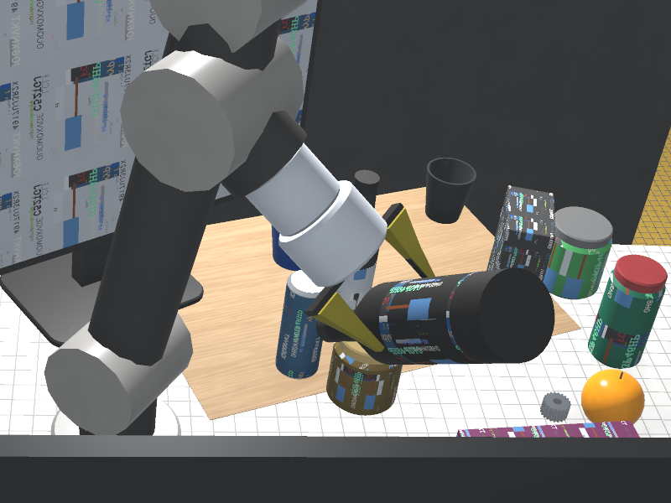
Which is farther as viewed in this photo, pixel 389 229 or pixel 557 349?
pixel 557 349

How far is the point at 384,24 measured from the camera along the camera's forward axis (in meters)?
2.012

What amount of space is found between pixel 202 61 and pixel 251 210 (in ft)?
3.808

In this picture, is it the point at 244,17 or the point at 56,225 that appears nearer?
the point at 244,17

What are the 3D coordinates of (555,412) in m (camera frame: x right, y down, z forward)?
(0.267, 0.195, 1.578)

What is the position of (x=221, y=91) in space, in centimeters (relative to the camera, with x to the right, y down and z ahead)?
(-8.8, -12.4, 101.4)

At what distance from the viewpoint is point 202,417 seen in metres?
1.508

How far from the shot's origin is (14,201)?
1494mm

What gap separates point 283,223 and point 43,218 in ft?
1.748

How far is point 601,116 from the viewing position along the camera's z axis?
7.112 feet

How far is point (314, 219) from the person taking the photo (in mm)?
1090

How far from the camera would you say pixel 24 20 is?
4.495 feet

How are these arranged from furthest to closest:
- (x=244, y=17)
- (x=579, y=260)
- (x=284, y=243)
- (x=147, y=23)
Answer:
(x=579, y=260) → (x=147, y=23) → (x=284, y=243) → (x=244, y=17)

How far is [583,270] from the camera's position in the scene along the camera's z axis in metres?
1.756

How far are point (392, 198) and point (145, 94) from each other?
0.933 meters

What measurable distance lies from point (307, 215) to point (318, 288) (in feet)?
1.414

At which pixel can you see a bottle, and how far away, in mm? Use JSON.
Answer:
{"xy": [456, 318], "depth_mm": 1042}

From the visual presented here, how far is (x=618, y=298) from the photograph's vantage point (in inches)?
63.96

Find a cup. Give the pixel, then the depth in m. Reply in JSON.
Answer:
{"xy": [447, 189], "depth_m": 1.855}
